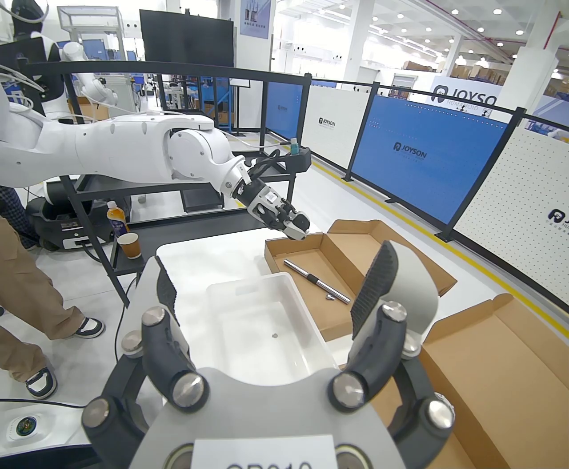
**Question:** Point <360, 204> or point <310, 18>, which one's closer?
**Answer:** point <360, 204>

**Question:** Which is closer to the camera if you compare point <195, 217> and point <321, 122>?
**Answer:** point <195, 217>

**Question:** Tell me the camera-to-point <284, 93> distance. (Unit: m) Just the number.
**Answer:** 3.07

